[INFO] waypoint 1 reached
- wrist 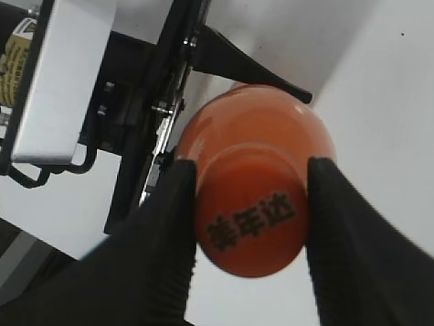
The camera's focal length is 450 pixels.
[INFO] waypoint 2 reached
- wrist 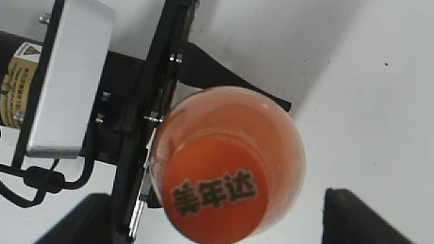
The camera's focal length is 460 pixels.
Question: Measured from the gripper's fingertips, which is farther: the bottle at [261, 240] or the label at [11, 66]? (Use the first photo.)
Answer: label

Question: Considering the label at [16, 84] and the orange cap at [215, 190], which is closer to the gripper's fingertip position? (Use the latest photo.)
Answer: orange cap

